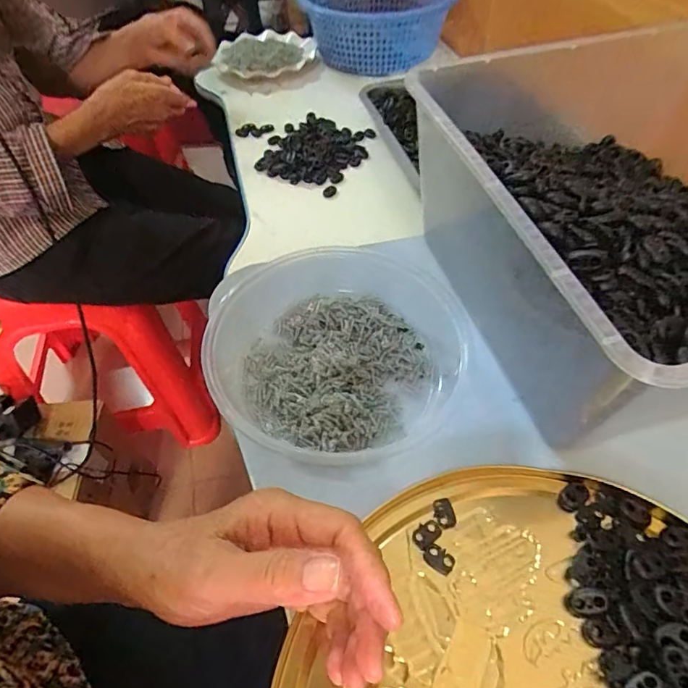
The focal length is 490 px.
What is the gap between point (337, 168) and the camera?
0.690 m

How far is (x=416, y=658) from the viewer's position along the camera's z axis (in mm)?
268

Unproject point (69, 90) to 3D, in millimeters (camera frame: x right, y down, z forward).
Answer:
(-486, -450, 861)

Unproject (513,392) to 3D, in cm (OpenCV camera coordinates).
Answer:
(12.9, 3.7, 37.1)

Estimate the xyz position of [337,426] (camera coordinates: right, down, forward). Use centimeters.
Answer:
(-0.4, 5.8, 34.2)

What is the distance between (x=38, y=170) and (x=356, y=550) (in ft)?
2.123

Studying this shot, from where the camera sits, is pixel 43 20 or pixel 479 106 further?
pixel 43 20

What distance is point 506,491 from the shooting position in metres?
0.325

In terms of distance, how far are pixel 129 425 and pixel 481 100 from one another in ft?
2.967

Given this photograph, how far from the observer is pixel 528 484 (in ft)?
1.074

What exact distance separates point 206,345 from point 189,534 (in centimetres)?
14.6

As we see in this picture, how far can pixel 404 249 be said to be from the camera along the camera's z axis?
18.86 inches

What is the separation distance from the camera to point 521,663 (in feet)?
0.879

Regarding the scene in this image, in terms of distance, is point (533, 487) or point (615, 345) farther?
point (533, 487)

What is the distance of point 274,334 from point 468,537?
215 mm

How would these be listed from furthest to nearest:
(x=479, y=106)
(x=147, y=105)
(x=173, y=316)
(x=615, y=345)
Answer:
(x=173, y=316) → (x=147, y=105) → (x=479, y=106) → (x=615, y=345)

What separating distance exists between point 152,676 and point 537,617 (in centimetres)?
30.0

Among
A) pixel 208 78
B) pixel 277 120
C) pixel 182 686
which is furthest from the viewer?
pixel 208 78

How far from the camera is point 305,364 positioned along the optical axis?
0.368m

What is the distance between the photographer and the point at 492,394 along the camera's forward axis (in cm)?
37.4

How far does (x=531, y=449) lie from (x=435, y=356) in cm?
10.3

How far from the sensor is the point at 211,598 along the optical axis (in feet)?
0.696
